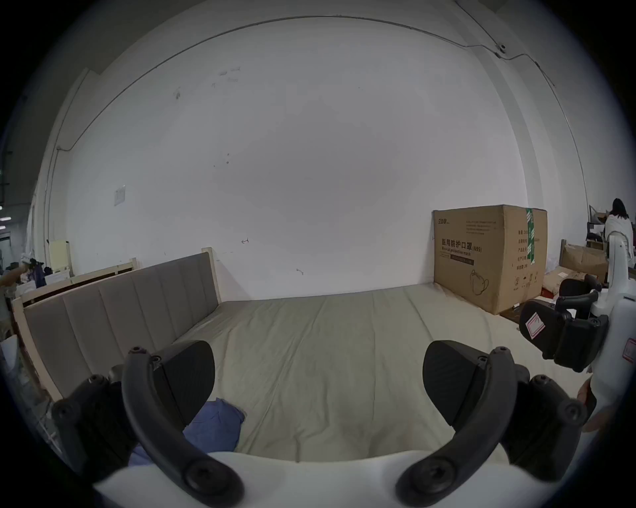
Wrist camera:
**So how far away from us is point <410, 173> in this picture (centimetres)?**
105.6 cm

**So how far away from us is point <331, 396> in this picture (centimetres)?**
39.1 cm

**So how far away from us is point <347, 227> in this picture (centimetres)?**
111.9 cm

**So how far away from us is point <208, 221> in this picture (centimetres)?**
110.7 cm

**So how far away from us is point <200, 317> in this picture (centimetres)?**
88.9 cm

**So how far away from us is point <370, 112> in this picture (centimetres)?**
98.6 cm

